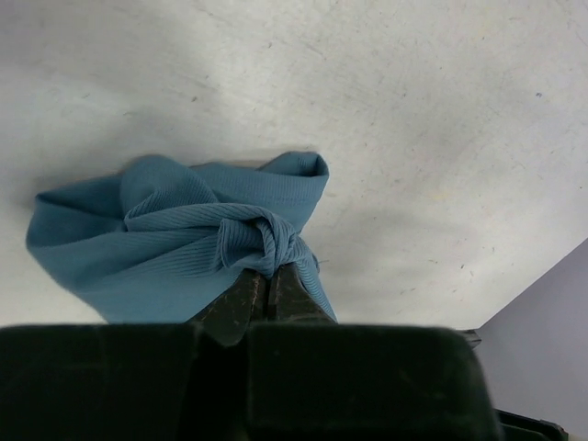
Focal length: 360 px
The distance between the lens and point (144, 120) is 0.18 m.
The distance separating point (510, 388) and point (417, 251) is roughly 0.52 m.
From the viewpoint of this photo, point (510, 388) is 0.69 m away.
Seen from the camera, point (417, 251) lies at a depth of 0.38 m.
